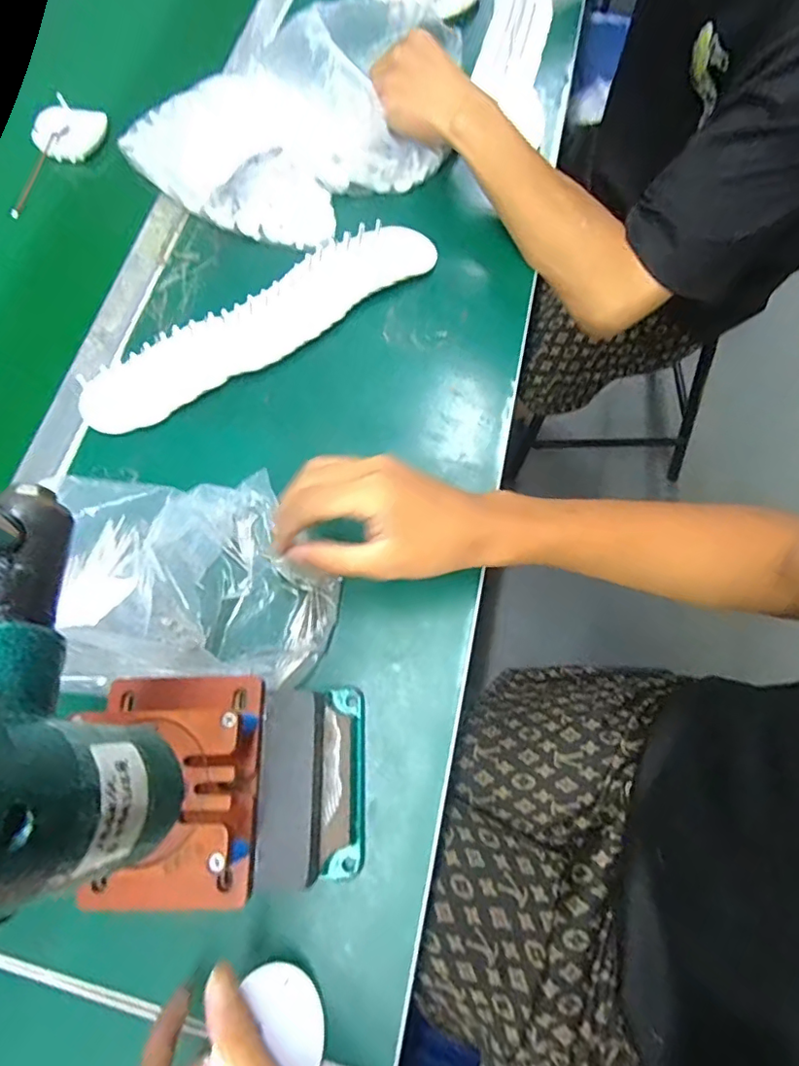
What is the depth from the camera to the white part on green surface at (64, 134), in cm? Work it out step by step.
Opposite edges: (35, 118), (101, 144)
Actual span across the view ≈ 7.7 cm
Span in the image = √((101 − 35)² + (144 − 118)²) = 71 px
Focal length ≈ 550 px
Distance = focal length × actual span / span in the image = 550 × 7.7 / 71 = 59.6 cm
